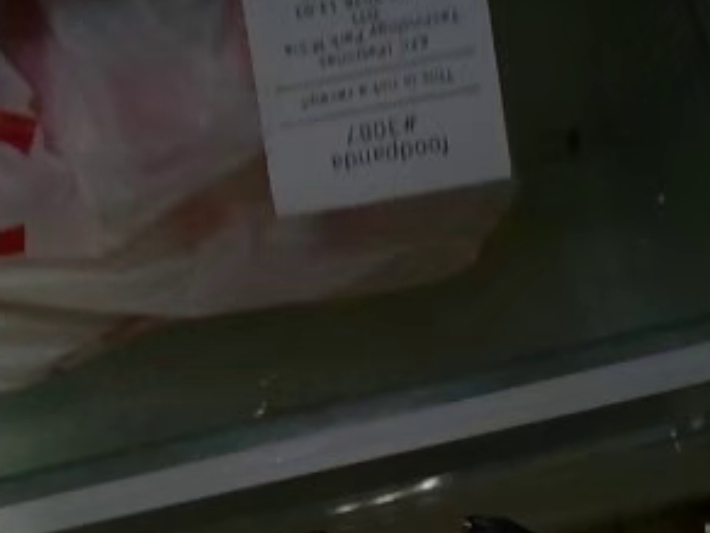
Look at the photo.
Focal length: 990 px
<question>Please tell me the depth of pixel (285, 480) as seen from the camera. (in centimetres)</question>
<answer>21.4 centimetres</answer>
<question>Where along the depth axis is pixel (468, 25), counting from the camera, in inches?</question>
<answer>6.3 inches</answer>
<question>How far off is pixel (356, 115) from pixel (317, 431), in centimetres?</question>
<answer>8.1 centimetres</answer>
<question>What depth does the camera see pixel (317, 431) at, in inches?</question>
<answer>8.5 inches</answer>
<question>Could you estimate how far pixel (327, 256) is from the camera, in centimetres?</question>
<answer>18.2 centimetres</answer>
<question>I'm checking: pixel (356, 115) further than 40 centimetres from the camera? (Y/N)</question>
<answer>N</answer>
